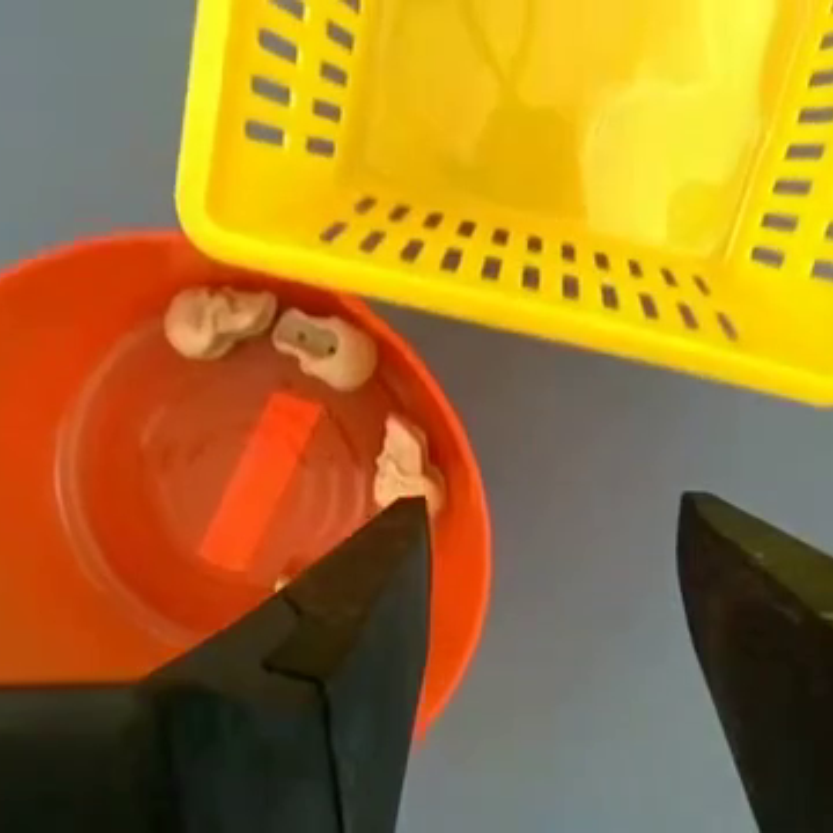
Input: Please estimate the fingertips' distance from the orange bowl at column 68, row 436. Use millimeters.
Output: 128 millimeters
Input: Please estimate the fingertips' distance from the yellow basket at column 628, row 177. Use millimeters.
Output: 90 millimeters
